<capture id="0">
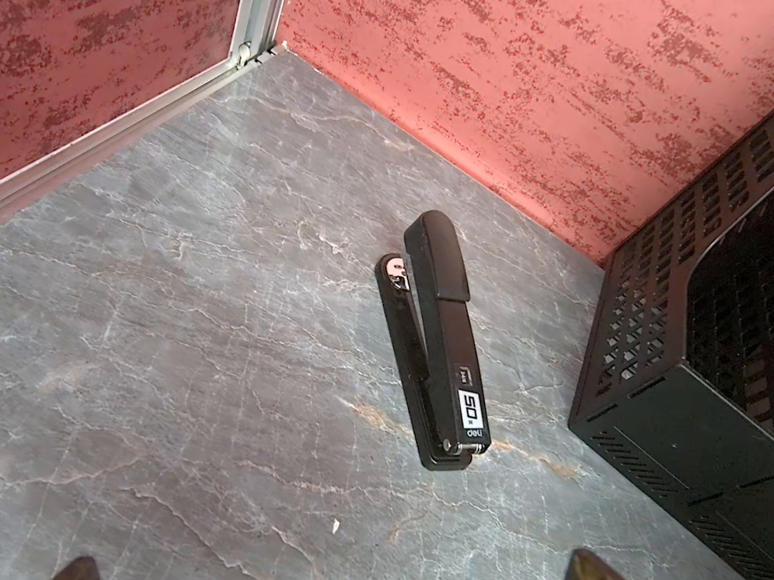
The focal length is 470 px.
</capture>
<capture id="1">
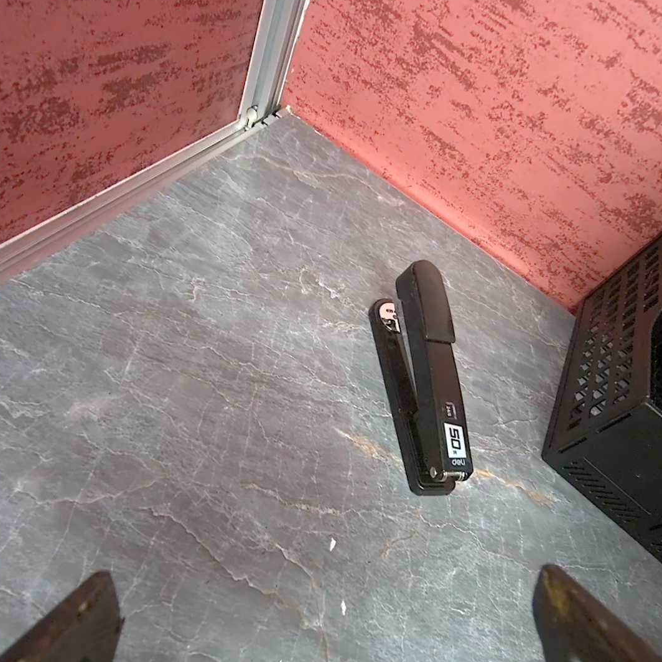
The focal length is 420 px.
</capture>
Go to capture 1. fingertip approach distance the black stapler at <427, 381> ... 17.1 cm.
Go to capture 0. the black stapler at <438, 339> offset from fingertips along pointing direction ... 17.4 cm.
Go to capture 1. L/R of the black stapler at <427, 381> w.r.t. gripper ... Right.
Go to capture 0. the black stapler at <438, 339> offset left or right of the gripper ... Right by 6.2 cm.
